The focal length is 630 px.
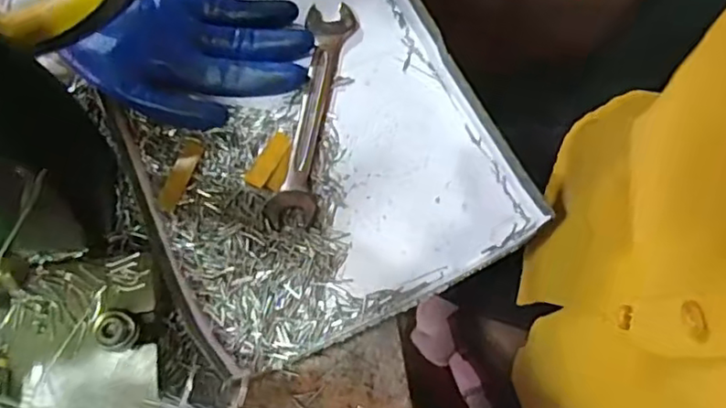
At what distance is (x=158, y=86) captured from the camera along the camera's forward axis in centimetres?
43.9

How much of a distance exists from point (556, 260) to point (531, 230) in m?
0.027

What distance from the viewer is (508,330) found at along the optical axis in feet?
1.846

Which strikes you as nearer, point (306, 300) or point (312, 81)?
point (306, 300)

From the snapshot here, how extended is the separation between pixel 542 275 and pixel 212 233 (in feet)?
0.758

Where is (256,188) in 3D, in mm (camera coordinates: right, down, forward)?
(-73, -10, 433)

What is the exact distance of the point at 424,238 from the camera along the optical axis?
425 millimetres

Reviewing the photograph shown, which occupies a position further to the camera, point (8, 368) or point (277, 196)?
point (277, 196)

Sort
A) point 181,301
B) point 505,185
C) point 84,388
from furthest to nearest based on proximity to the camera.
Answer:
point 505,185
point 181,301
point 84,388

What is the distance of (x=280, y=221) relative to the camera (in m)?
0.426

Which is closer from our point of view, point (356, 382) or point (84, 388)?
point (84, 388)

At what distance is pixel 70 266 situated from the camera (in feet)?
1.190

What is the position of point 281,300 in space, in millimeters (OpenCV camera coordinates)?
(-54, 63, 411)

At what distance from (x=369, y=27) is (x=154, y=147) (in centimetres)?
18.4

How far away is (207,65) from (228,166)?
0.074 m

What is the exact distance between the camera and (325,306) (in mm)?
411

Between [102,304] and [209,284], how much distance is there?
0.072m

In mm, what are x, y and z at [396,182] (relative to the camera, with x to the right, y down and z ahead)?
(23, -15, 439)

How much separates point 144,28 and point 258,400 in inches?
10.17

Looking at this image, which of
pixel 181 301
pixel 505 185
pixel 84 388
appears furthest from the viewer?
pixel 505 185

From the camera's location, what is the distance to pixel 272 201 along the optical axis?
42.9 cm

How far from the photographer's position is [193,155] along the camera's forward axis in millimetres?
441

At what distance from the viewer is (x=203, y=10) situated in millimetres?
454
